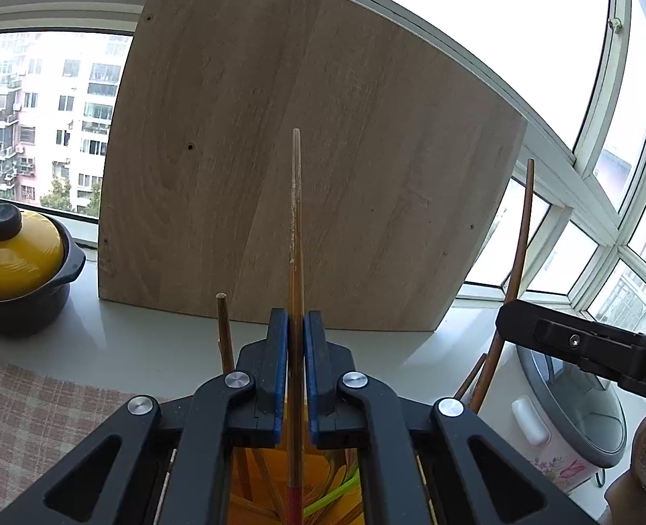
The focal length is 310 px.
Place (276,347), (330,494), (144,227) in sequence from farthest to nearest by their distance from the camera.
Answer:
(144,227), (330,494), (276,347)

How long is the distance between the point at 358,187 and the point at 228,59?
0.20 metres

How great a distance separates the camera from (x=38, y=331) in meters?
0.23

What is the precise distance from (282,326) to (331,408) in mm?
39

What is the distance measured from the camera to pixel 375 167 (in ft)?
1.15

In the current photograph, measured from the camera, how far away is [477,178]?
41.1cm

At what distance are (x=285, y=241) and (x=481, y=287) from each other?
24.84 inches

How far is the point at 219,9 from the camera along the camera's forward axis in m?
0.21

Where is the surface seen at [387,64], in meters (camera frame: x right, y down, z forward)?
(0.078, -0.217, 0.291)

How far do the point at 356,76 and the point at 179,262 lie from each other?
0.28m

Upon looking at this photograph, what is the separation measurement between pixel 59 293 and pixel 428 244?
0.48 m

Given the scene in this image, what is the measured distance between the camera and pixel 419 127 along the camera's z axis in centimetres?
34.2

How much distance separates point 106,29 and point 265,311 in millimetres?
425

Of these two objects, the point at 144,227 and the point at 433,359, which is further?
the point at 433,359

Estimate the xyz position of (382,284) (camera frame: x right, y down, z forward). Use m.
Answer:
(0.086, 0.032, 0.444)

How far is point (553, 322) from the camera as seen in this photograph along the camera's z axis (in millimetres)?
101

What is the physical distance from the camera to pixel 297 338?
11.6 centimetres

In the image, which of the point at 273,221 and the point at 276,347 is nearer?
the point at 276,347

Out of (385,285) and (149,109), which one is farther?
(385,285)

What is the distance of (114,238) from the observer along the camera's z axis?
0.29 meters

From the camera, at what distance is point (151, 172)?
10.67 inches

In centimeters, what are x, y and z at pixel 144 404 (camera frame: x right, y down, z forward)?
(-4.4, 3.7, 6.3)

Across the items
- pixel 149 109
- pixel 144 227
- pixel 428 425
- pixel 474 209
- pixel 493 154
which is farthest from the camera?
pixel 474 209
